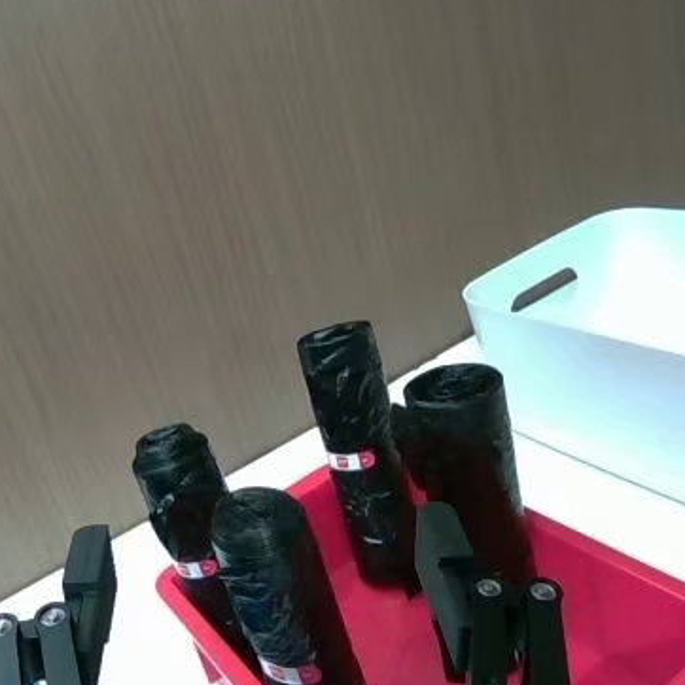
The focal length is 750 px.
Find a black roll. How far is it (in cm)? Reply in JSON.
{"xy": [275, 578], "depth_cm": 29.0}
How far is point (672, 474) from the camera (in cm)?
45.5
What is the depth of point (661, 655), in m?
0.337
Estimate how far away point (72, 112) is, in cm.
52.8
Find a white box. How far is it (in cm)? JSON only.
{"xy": [674, 366], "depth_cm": 41.1}
